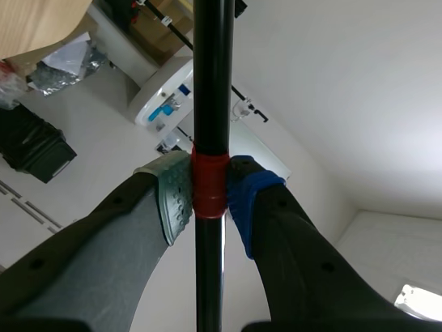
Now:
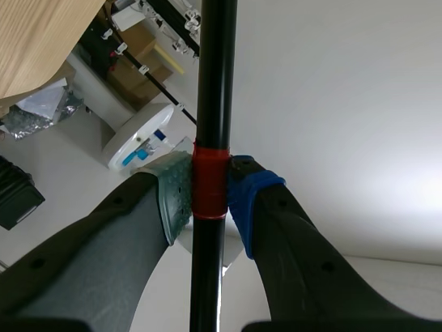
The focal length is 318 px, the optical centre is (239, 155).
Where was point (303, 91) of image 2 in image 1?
[334, 41]
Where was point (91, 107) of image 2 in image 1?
[115, 62]
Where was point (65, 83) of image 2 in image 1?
[88, 38]
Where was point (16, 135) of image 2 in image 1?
[45, 92]
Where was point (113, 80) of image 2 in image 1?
[136, 33]
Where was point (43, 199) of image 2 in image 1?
[75, 154]
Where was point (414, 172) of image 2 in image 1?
out of view
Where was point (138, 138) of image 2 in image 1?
[163, 94]
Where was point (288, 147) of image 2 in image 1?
[316, 102]
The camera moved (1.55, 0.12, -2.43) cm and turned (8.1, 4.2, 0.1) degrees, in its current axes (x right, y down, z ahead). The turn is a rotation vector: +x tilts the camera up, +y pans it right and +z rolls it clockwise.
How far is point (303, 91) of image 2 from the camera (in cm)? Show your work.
Match in image 1: (334, 41)
Lens distortion: small
With the camera's turn undone = (334, 41) rotated by (-8.1, -4.2, -0.1) degrees = (306, 91)
Shift in x = 306 − 303 = 3 px, too small to triangulate
Depth by eye ≈ 169.3 cm
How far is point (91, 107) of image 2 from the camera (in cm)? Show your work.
Match in image 1: (115, 62)
Lens distortion: small
With the camera's turn undone = (115, 62) rotated by (-8.1, -4.2, -0.1) degrees = (92, 107)
Shift in x = 92 − 91 = 1 px, too small to triangulate
Depth by eye ≈ 205.8 cm
